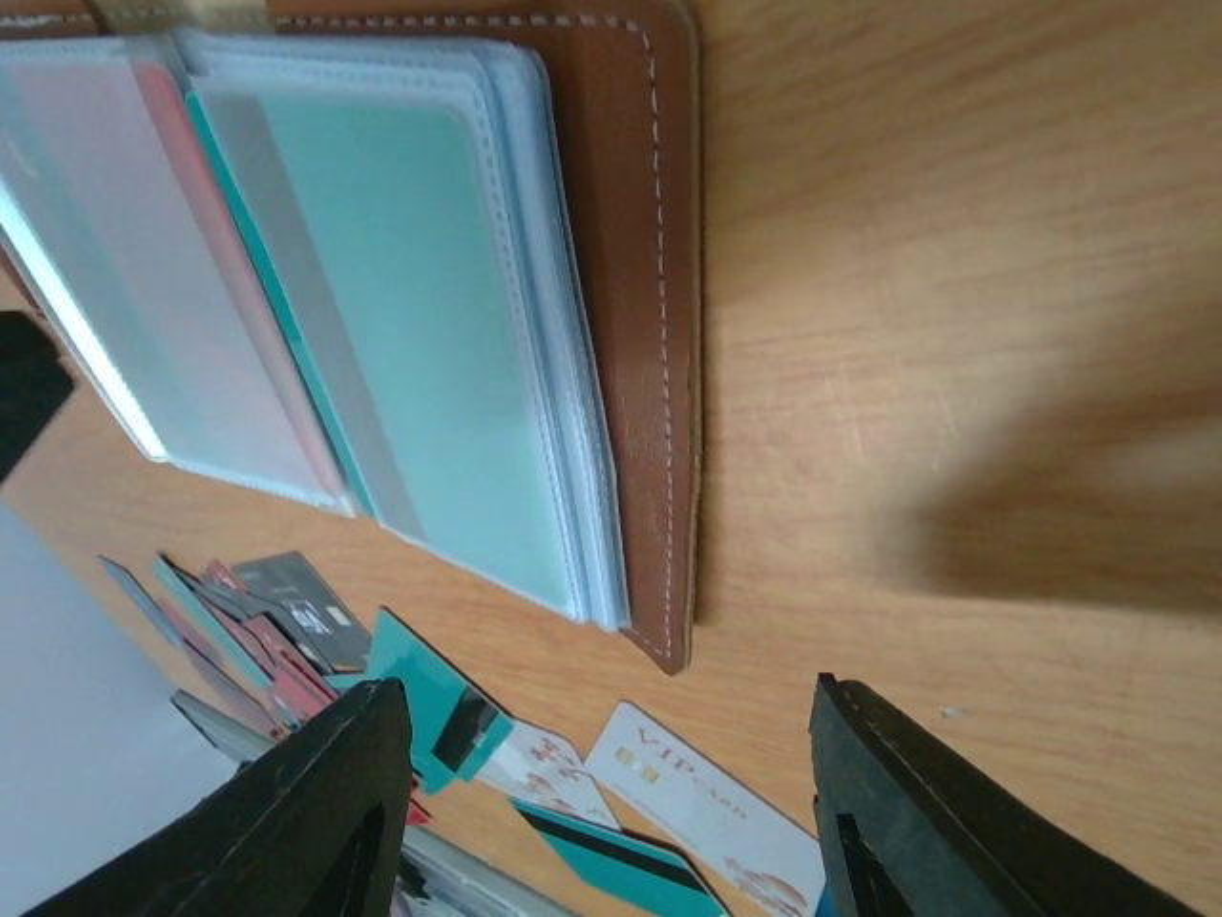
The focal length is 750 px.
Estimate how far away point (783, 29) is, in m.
0.068
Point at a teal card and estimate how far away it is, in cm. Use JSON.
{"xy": [411, 325], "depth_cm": 10.9}
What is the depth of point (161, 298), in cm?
14.1
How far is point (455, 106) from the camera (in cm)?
8.0
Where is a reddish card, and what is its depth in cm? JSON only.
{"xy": [134, 268], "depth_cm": 13.8}
